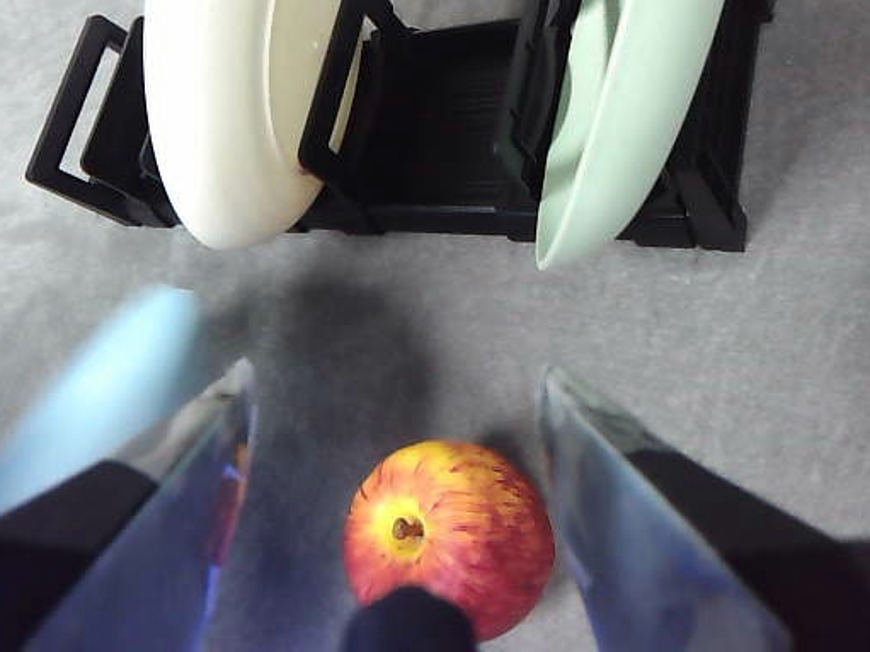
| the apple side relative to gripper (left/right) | right |
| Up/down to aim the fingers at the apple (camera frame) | down |
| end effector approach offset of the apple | 9 cm |
